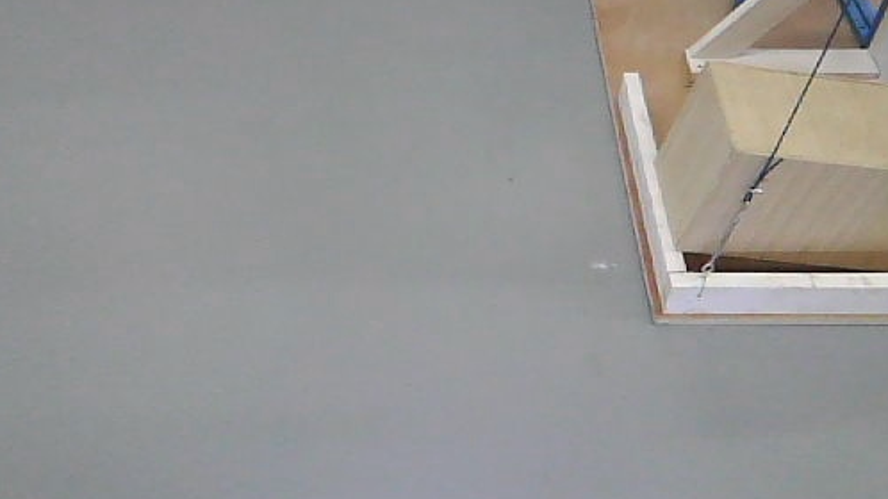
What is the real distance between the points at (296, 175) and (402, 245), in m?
0.280
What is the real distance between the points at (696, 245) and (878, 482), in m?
0.459
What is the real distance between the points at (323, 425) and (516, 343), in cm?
35.1
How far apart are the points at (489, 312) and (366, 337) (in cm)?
22.0
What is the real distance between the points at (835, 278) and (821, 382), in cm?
17.7
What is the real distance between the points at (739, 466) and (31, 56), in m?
1.742
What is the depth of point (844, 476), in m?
1.339
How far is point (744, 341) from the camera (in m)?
1.502
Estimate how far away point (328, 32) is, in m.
2.036
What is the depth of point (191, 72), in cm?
200.3
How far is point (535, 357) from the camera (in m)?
1.485
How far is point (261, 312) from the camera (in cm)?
154.3
